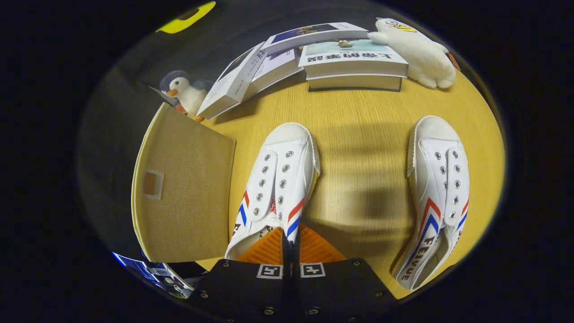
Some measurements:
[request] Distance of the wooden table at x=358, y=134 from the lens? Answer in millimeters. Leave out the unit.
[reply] 184
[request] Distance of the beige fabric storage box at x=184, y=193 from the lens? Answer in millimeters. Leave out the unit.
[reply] 163
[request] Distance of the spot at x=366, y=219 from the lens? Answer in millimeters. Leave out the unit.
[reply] 153
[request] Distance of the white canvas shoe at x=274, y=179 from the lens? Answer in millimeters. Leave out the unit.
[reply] 149
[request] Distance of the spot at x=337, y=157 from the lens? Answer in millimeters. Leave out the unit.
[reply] 190
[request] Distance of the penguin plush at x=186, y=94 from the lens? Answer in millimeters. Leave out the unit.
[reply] 302
